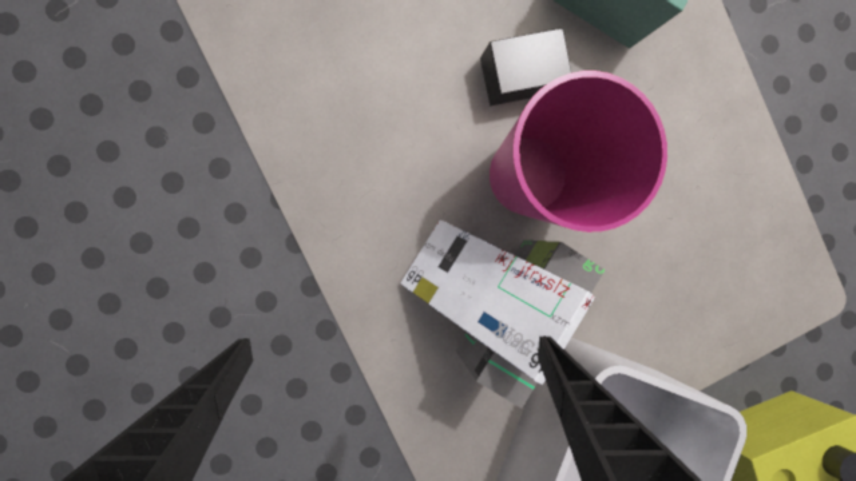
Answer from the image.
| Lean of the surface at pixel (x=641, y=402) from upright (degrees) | 90 |
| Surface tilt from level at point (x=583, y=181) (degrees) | 83 |
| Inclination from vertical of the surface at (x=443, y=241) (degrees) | 36 |
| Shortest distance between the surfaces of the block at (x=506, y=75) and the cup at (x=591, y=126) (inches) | 0.9 |
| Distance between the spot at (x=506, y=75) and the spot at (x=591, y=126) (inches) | 2.7 |
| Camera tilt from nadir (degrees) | 6 |
